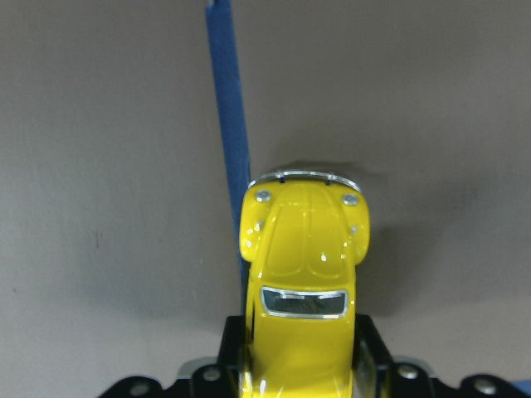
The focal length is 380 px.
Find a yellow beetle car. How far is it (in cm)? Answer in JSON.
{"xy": [304, 234], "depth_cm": 12.9}
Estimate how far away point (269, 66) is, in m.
0.149
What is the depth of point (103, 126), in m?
0.153
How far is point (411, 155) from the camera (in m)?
0.156
